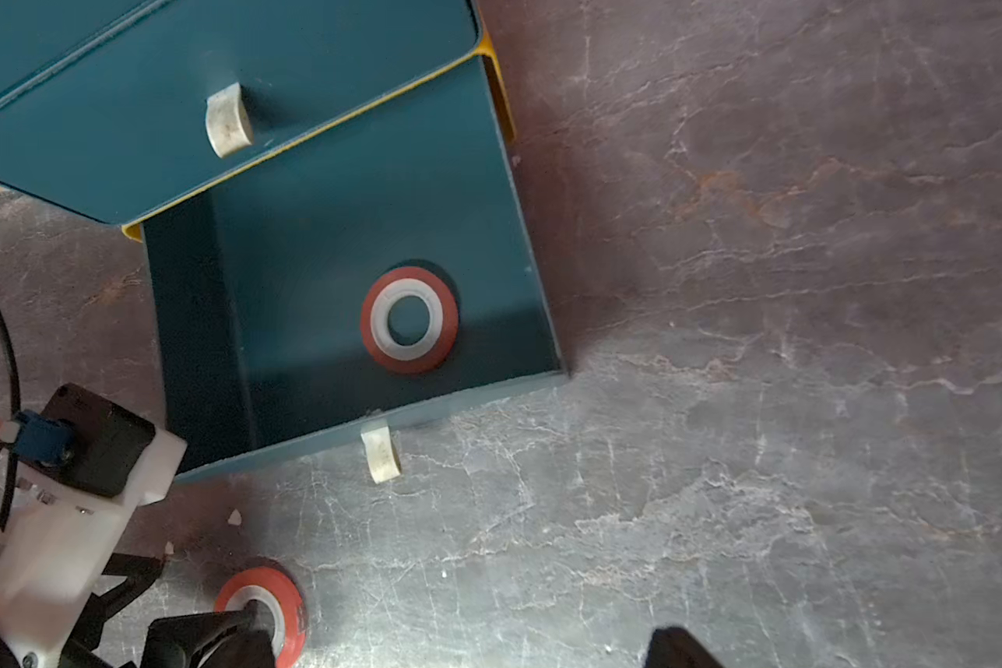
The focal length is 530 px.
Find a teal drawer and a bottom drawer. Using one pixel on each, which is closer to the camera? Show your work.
Teal drawer: at (339, 12), depth ≈ 17.3 cm
Bottom drawer: at (271, 254), depth ≈ 30.7 cm
Depths: 17.3 < 30.7
Closer: teal drawer
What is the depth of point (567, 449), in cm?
25.3
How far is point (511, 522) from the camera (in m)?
0.26
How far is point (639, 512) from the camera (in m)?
0.24
